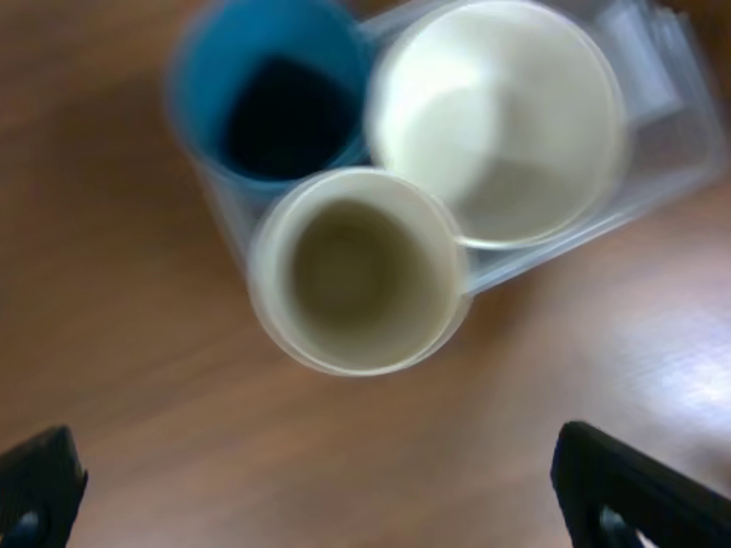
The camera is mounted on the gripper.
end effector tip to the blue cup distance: 23.9 cm
